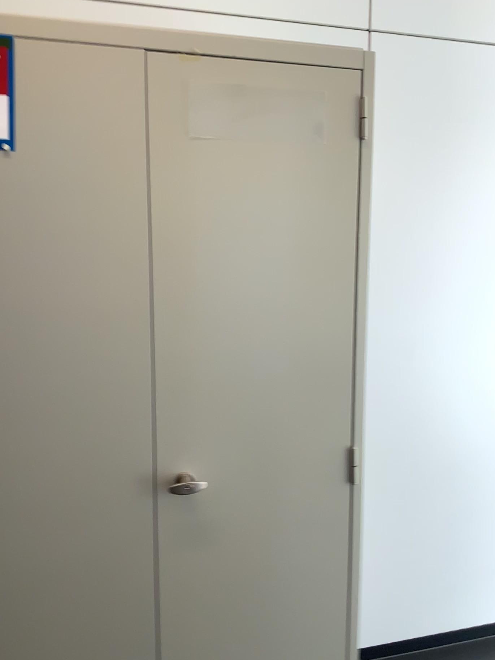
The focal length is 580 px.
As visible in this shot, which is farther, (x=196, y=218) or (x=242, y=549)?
(x=242, y=549)

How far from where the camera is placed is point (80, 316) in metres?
1.17

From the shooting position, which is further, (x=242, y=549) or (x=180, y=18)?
(x=180, y=18)

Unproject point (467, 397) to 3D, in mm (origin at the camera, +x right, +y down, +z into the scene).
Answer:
(784, 241, 2064)

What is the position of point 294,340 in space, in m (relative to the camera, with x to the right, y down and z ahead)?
(0.11, 0.02, 1.31)

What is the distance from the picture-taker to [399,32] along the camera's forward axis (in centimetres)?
181

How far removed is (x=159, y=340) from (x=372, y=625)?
1.49 meters

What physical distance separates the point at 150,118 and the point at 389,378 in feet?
3.96

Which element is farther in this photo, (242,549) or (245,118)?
(242,549)

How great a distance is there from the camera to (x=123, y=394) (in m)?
1.22

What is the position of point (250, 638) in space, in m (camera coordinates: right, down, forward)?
(0.01, 0.73, 1.37)

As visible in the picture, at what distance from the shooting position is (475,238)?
1985mm

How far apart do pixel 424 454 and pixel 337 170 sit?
117 centimetres

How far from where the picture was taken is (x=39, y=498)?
1.20m

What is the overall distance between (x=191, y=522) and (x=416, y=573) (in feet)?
3.87

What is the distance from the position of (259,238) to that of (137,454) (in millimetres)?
538

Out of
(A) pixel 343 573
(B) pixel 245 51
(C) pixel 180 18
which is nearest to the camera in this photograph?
(B) pixel 245 51

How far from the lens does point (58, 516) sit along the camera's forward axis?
121cm

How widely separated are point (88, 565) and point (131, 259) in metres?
0.66

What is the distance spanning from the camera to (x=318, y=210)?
128 cm

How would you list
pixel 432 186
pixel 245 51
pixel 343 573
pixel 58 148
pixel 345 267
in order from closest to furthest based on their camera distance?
pixel 58 148, pixel 245 51, pixel 345 267, pixel 343 573, pixel 432 186

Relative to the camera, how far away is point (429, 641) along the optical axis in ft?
7.05

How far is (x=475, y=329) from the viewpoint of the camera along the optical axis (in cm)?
203
